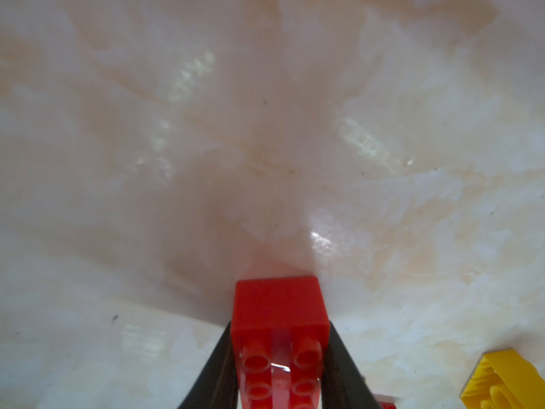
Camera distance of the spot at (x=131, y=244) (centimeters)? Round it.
8 cm
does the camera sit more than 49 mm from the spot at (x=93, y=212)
Yes
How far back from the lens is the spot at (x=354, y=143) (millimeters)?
67 mm
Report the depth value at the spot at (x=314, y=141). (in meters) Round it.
0.07 m
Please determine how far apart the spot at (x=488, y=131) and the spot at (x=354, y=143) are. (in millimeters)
43 mm
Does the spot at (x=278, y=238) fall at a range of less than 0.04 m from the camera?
No
